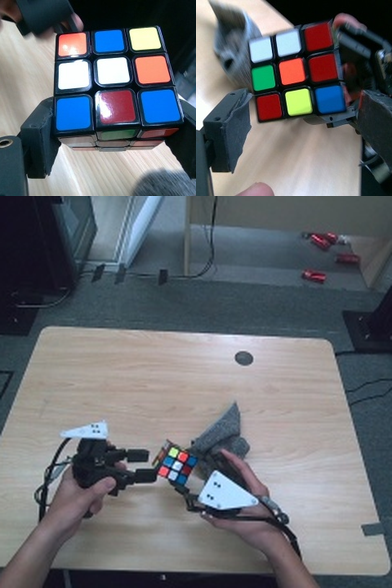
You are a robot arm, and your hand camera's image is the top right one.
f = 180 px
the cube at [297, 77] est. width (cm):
7.3
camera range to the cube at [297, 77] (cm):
14.4
